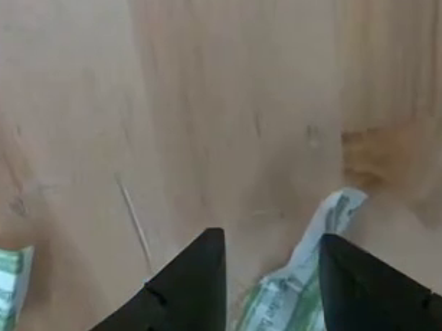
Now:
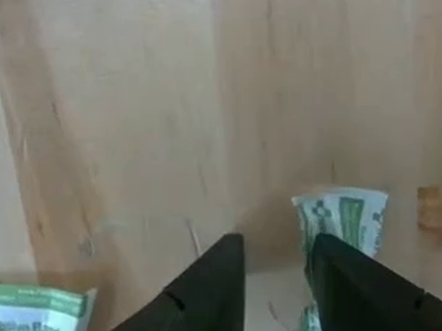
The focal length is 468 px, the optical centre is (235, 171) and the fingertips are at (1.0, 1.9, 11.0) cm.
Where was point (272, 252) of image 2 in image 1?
[202, 203]
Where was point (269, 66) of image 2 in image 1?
[186, 16]
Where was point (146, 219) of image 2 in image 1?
[75, 176]
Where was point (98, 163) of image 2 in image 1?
[21, 122]
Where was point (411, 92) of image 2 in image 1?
[329, 43]
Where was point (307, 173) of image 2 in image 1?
[232, 123]
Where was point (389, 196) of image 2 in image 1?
[316, 144]
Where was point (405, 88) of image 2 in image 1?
[323, 39]
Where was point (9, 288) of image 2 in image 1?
out of view
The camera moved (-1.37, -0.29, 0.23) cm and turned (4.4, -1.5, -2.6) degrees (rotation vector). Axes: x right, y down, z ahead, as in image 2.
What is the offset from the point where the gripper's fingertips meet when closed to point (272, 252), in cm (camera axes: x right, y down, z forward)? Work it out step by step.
In image 1: (202, 203)
Lens distortion: small
Corrected for the turn = (202, 203) rotated by (-4.4, 1.5, 2.6) degrees = (212, 238)
Shift in x = 212 − 272 = -60 px
Pixels from centre = 212 − 235 = -23 px
Depth = (focal length × move right − pixels from centre × move ahead) / shift = (468 × (-1.37) − (-23) × 0.23) / (-60) = (-641.16 − (-5.29)) / (-60) = -635.87 / (-60) = 10.6 cm
Right of the camera = (x − centre x) × depth / focal length = (272 − 235) × 10.6 / 468 = 0.8 cm
Down from the camera = (y − centre y) × depth / focal length = (252 − 171) × 10.6 / 468 = 1.8 cm
From the fingertips = (right, down, depth) − fingertips = (0.8, 1.8, 10.6) − (1.0, 1.9, 11.0) = (-0.2, -0.1, -0.4) cm
Would closing now pinch that exact spot? yes
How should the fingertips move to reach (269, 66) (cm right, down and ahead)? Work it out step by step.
In image 1: (186, 16)
Lens distortion: small
Corrected for the turn = (186, 16) rotated by (-4.4, 1.5, 2.6) degrees = (205, 54)
Shift in x = 205 − 269 = -64 px
Pixels from centre = 205 − 235 = -30 px
Depth = (focal length × move right − pixels from centre × move ahead) / shift = (468 × (-1.37) − (-30) × 0.23) / (-64) = (-641.16 − (-6.9)) / (-64) = -634.26 / (-64) = 9.9 cm
Right of the camera = (x − centre x) × depth / focal length = (269 − 235) × 9.9 / 468 = 0.7 cm
Down from the camera = (y − centre y) × depth / focal length = (66 − 171) × 9.9 / 468 = -2.2 cm
From the fingertips = (right, down, depth) − fingertips = (0.7, -2.2, 9.9) − (1.0, 1.9, 11.0) = (-0.3, -4.1, -1.1) cm
Would closing now pinch that exact spot? no
